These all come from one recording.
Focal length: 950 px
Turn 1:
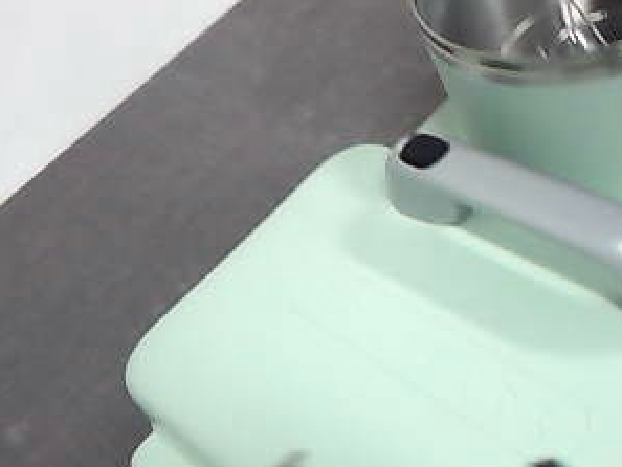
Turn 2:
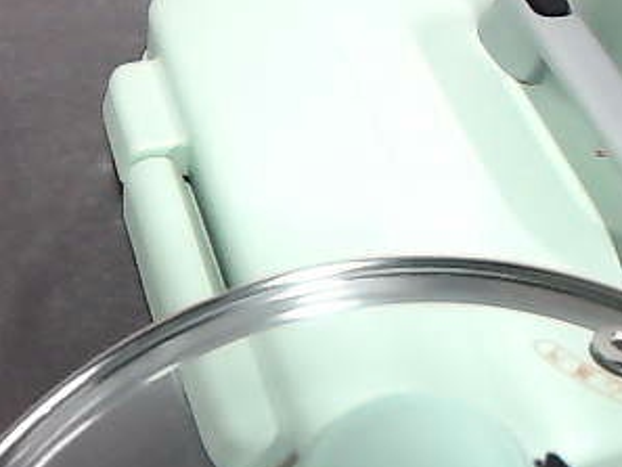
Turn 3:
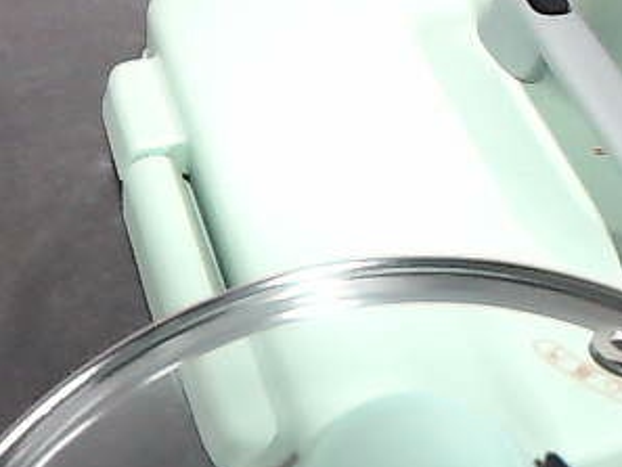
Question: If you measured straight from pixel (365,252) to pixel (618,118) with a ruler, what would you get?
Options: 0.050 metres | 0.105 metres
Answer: 0.105 metres

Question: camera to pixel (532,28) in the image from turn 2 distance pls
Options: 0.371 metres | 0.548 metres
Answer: 0.371 metres

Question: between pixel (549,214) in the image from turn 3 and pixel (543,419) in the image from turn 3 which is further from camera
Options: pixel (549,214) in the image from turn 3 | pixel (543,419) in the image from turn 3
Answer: pixel (549,214) in the image from turn 3

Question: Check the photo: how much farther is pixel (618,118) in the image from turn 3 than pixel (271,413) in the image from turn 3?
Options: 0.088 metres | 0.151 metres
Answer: 0.151 metres

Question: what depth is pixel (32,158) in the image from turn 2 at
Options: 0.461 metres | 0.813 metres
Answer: 0.461 metres

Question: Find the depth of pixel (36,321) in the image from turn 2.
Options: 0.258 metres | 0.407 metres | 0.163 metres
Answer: 0.407 metres

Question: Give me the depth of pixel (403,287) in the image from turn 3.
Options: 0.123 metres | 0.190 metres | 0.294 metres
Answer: 0.190 metres

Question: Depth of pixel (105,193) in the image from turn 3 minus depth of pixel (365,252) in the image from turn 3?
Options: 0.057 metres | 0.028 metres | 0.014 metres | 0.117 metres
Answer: 0.117 metres

